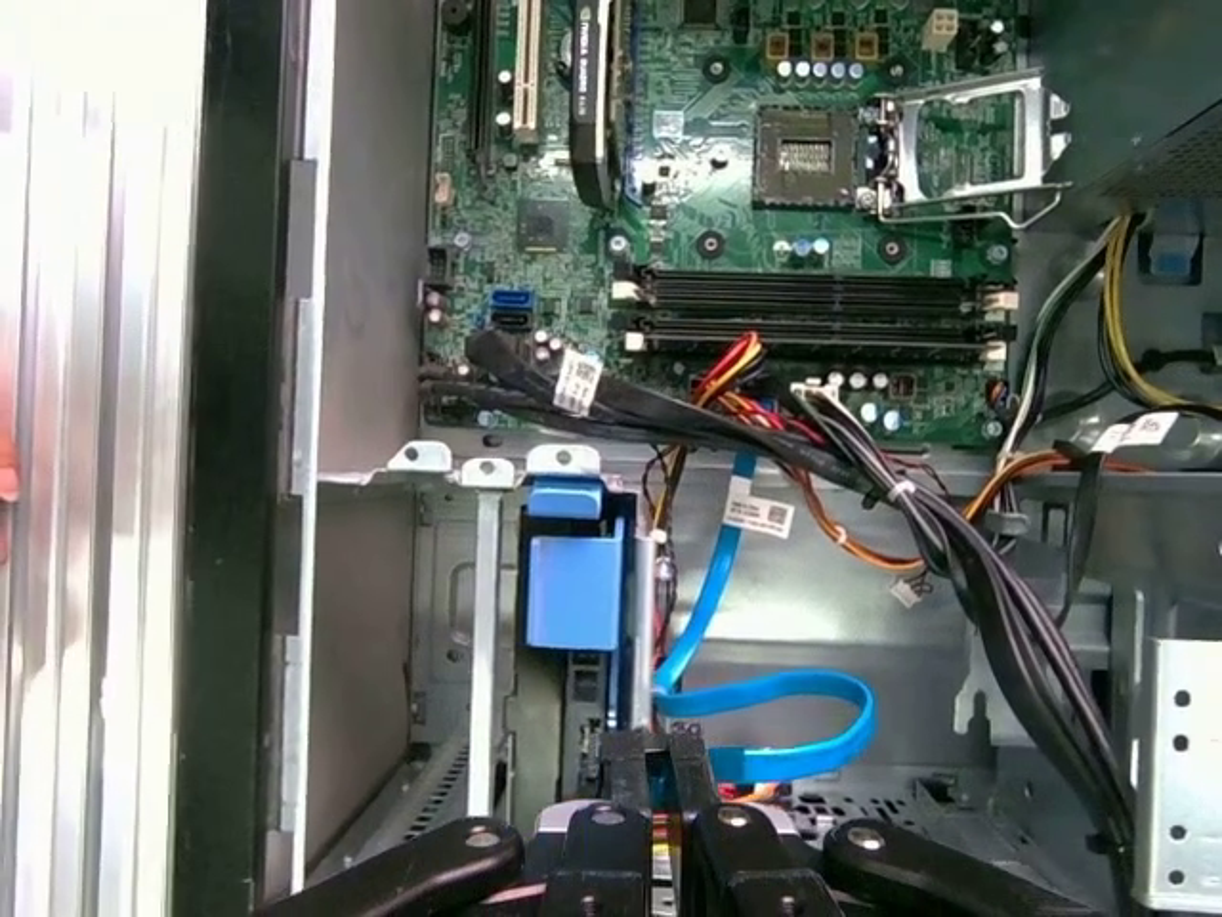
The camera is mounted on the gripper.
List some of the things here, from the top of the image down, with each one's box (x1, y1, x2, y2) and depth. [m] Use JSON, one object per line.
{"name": "green motherboard", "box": [424, 0, 1022, 447], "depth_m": 0.316}
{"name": "black RAM slot", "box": [468, 0, 498, 176], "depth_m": 0.311}
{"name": "metal CPU socket bracket", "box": [857, 69, 1071, 229], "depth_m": 0.309}
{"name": "yellow and black wire", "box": [1100, 216, 1222, 420], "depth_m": 0.283}
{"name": "black RAM slot", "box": [643, 271, 980, 319], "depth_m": 0.310}
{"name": "black RAM slot", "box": [624, 313, 1012, 363], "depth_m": 0.305}
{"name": "black cable bundle", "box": [464, 332, 1134, 906], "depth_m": 0.207}
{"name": "orange wire", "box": [653, 332, 762, 527], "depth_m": 0.254}
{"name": "orange wire", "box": [720, 394, 1144, 573], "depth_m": 0.271}
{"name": "blue plastic drive latch", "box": [525, 478, 628, 651], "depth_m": 0.178}

